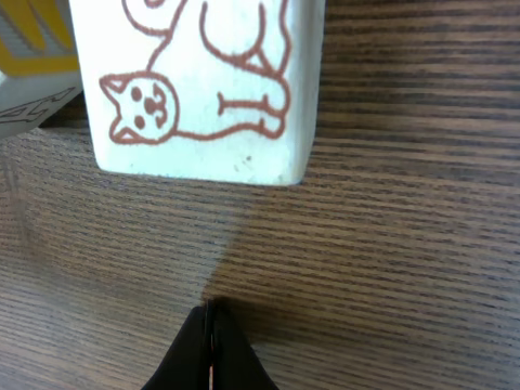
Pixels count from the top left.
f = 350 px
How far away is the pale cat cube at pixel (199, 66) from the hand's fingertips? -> 2.9 in
